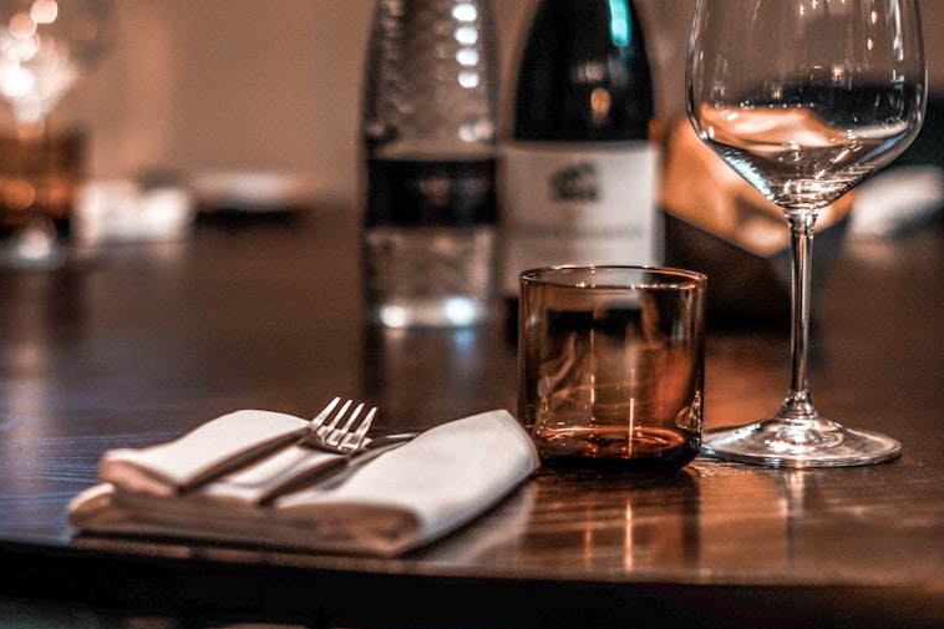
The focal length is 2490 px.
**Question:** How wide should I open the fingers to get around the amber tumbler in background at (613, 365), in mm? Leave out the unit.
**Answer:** 78

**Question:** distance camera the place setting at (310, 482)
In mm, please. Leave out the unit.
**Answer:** 988

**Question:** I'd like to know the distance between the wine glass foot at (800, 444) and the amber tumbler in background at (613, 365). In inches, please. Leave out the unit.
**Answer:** 4.0

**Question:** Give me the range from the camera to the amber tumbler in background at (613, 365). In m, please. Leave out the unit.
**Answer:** 1.049

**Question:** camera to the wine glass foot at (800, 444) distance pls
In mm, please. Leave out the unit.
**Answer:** 1090

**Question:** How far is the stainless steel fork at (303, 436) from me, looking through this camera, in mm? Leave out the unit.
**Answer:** 1040

